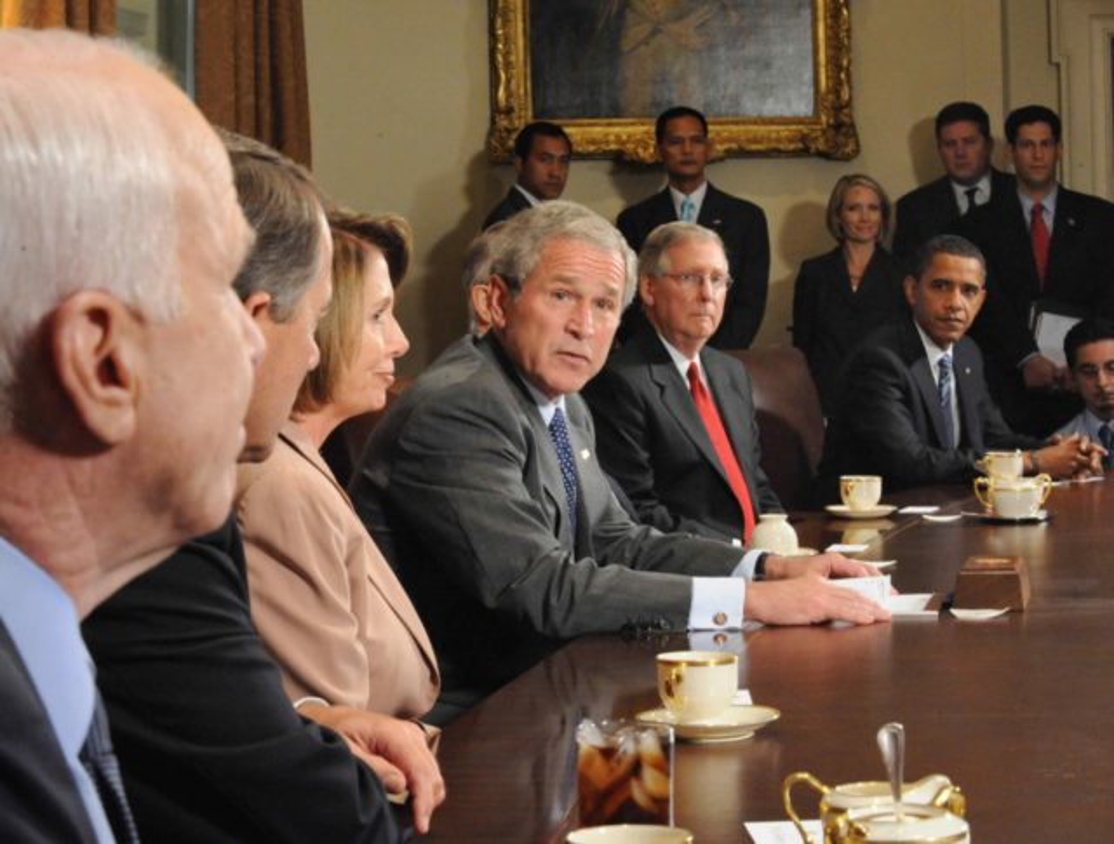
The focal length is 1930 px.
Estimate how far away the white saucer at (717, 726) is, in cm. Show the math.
Opposite edges: (637, 719), (780, 714)
Physical span ≈ 15.7 cm
Span in the image = √((780 − 637)² + (719 − 714)²) = 143 px
Distance = focal length × physical span ÷ span in the image = 1930 × 15.7 ÷ 143 = 211.9 cm
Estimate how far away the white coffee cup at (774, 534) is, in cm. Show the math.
Opposite edges: (749, 543), (799, 543)
Physical span ≈ 9.5 cm
Span in the image = 799 − 749 = 50 px
Distance = focal length × physical span ÷ span in the image = 1930 × 9.5 ÷ 50 = 366.7 cm
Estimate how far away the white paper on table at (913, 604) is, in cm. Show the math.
Opposite edges: (887, 605), (939, 604)
Physical span ≈ 8.3 cm
Span in the image = √((939 − 887)² + (605 − 604)²) = 52 px
Distance = focal length × physical span ÷ span in the image = 1930 × 8.3 ÷ 52 = 308.1 cm
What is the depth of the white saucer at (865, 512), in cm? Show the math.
Opposite edges: (825, 511), (897, 510)
Physical span ≈ 17.3 cm
Span in the image = √((897 − 825)² + (511 − 510)²) = 72 px
Distance = focal length × physical span ÷ span in the image = 1930 × 17.3 ÷ 72 = 463.7 cm
